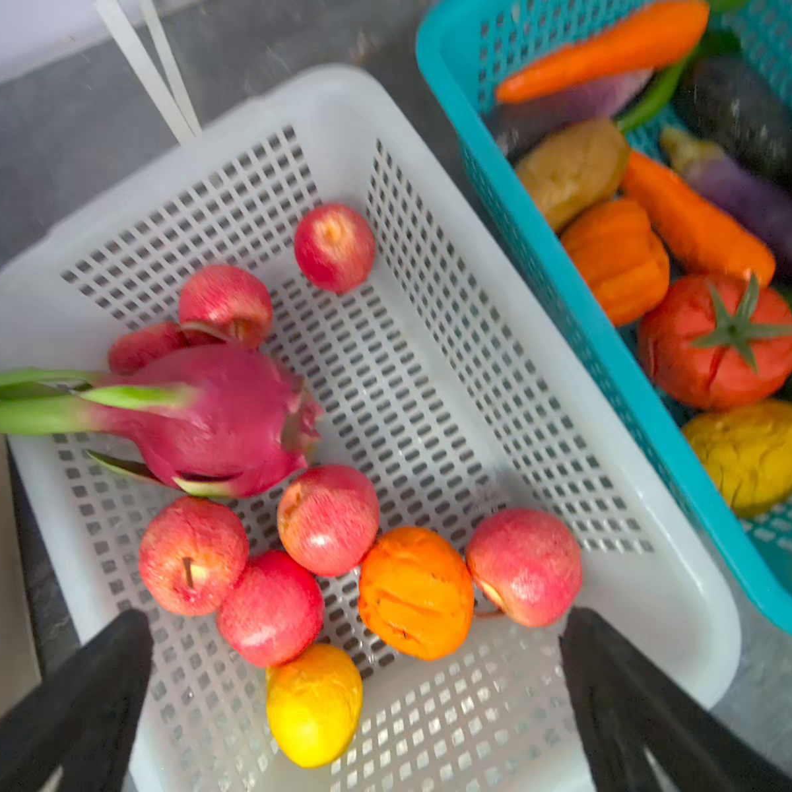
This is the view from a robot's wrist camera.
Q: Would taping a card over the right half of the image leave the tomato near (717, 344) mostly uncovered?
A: No.
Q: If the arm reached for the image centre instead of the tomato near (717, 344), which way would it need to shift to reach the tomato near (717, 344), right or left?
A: Right.
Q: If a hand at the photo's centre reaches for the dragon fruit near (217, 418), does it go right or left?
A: Left.
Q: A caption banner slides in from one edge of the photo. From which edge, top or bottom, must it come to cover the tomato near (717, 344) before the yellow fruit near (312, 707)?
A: Top.
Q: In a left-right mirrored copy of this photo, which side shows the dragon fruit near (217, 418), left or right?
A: Right.
